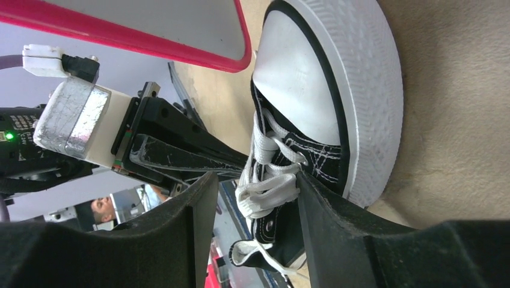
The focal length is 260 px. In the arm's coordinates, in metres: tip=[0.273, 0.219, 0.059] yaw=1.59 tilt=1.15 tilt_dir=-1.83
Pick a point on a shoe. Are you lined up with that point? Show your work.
Shoe: pixel (328, 95)
Where the gripper would land, going straight down: (328, 152)
Gap right in the image ~ 0.032 m
Gap up in the image ~ 0.060 m
Image right, in the arm's axes = (cos(yaw), sin(yaw)) = (cos(1.59), sin(1.59)) = (-0.019, 1.000)
Image up, in the arm's axes = (-sin(yaw), cos(yaw)) = (-1.000, -0.019)
Move = gap right * image right + gap up * image up = 0.032 * (-0.019, 1.000) + 0.060 * (-1.000, -0.019) = (-0.061, 0.031) m
Target = tip + move = (0.273, 0.219) + (-0.061, 0.031) = (0.212, 0.250) m
Length of the move = sqrt((-0.061)**2 + 0.031**2) = 0.068 m
Lined up (within 0.02 m)? 0.068 >= 0.02, so no
